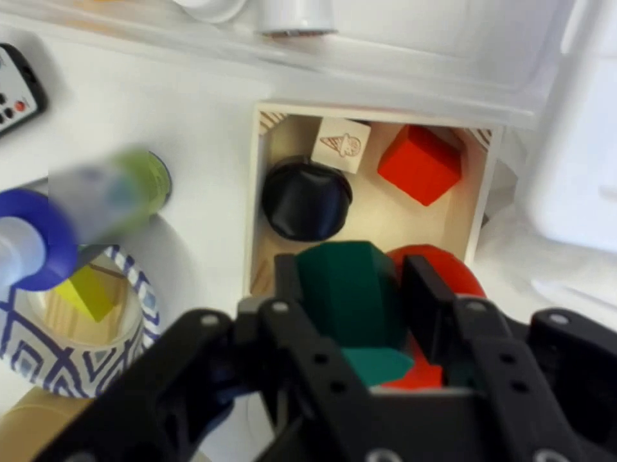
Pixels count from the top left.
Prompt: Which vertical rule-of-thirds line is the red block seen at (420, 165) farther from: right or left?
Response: Left.

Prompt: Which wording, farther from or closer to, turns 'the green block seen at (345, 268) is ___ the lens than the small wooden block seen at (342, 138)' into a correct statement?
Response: Closer to.

